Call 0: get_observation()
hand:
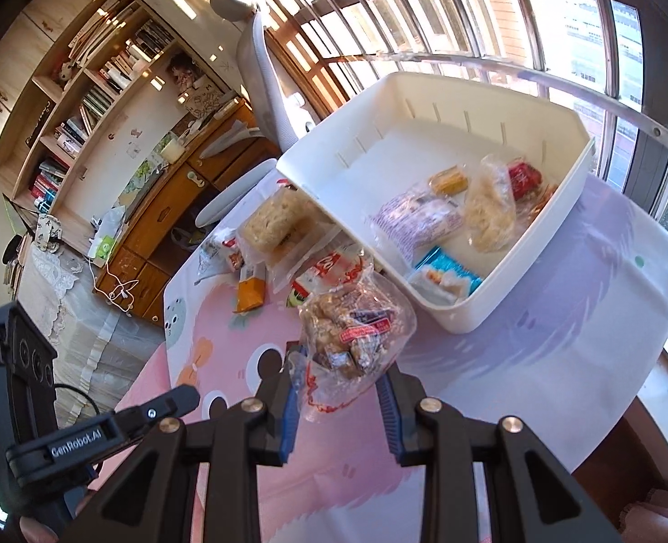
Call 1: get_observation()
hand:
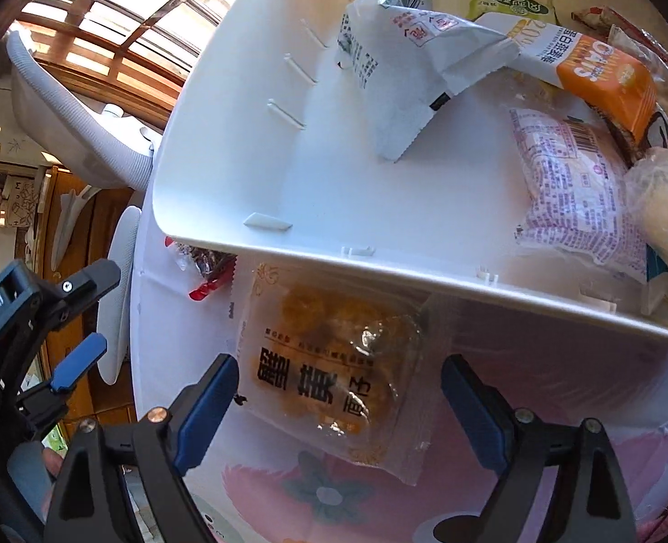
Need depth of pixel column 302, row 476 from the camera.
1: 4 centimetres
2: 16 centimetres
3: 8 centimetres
2
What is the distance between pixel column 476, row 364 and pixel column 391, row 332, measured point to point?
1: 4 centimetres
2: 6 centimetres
2
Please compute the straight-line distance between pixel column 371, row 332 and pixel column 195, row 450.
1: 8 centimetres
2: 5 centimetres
1
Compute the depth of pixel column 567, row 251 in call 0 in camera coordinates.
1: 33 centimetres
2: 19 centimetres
2
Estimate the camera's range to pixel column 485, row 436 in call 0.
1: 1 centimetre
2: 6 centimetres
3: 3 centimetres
2
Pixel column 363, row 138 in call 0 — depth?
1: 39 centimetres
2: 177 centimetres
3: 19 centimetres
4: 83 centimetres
1
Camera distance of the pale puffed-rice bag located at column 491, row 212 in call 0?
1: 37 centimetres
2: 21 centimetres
2
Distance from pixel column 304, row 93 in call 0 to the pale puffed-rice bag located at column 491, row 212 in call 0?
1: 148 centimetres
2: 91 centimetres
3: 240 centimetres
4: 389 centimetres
2
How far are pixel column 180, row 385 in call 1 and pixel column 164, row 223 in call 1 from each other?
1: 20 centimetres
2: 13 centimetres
1
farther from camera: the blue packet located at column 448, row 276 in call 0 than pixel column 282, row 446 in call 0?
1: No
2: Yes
2
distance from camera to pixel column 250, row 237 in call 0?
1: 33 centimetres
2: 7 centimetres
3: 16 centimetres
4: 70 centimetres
1
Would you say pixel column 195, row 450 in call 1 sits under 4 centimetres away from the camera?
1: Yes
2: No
2
